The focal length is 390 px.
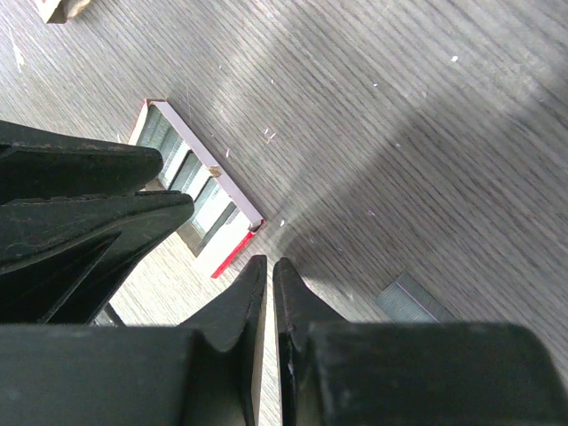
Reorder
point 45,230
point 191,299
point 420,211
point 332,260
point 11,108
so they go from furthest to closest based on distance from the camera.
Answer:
point 11,108 → point 191,299 → point 332,260 → point 420,211 → point 45,230

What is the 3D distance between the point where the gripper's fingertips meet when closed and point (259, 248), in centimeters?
1.1

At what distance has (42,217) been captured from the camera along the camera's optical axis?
0.09 metres

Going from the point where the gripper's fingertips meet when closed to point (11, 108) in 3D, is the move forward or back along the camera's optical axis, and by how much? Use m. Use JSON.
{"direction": "forward", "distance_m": 0.102}

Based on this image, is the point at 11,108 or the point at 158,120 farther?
the point at 11,108

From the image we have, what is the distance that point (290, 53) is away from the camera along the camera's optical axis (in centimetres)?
12.0

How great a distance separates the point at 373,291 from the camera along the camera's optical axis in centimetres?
13.2

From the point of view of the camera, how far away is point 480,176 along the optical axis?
0.10m

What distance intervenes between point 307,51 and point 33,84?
190 mm

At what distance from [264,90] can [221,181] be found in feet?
0.13

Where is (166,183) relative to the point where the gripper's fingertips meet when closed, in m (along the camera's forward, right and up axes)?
(0.017, -0.045, 0.033)

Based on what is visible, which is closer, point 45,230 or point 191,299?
point 45,230

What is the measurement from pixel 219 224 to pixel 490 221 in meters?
0.10

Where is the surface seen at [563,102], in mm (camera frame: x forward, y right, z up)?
(86, 62, 24)

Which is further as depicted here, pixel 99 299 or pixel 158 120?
pixel 158 120

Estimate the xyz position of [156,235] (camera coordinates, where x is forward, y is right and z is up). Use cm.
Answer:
(14.5, -4.8, -0.9)

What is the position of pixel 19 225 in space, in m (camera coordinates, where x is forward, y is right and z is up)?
(0.086, -0.061, -0.003)

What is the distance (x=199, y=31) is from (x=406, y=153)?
8.6 centimetres

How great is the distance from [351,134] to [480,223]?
0.144 feet

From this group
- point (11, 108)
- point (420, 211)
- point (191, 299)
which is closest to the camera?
point (420, 211)

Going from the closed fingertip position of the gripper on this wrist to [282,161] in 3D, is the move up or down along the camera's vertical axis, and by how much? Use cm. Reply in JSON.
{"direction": "up", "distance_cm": 3.8}

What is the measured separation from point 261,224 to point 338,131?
5.0cm

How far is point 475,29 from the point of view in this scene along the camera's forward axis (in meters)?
0.09

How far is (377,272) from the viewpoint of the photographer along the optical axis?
128 millimetres

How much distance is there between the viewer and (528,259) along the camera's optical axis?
10.1 centimetres

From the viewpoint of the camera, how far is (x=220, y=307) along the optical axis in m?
0.09

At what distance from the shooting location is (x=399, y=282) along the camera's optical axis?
124 mm
